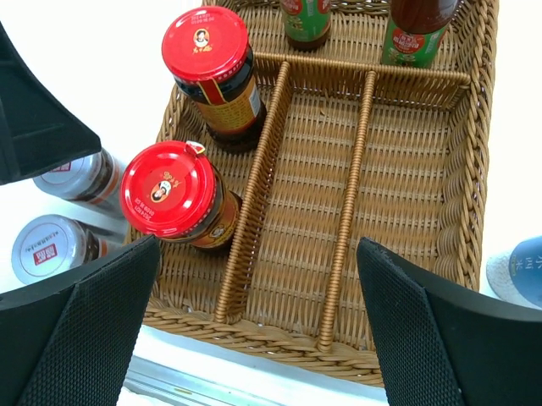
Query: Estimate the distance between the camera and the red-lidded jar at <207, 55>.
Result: 23.8 cm.
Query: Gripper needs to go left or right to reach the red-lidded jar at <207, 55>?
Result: Left.
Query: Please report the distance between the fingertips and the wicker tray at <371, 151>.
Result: 23.6 cm.
